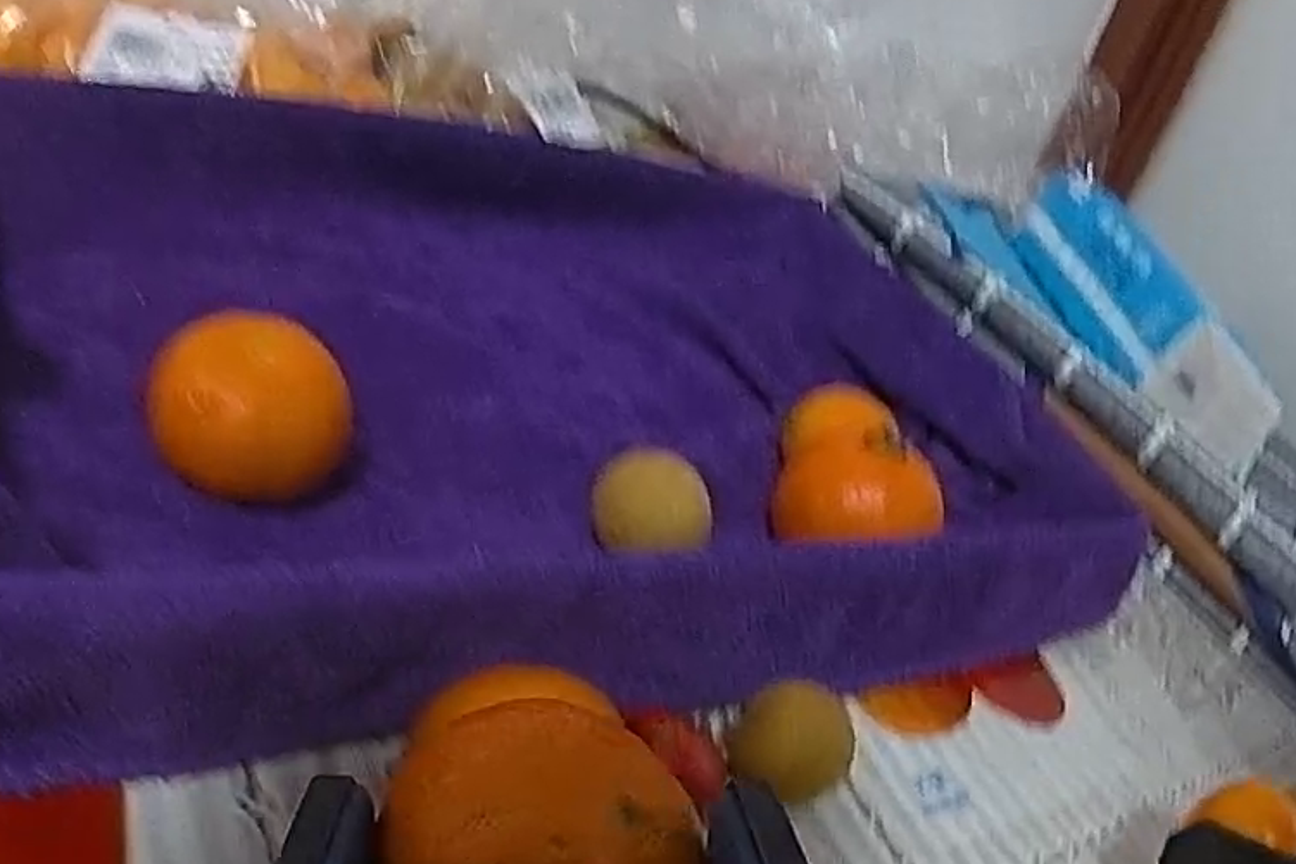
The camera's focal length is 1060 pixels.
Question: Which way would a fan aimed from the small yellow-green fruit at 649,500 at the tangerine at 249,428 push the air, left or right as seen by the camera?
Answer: left

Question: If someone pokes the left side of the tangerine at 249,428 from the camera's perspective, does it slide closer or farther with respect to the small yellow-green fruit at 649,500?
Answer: closer

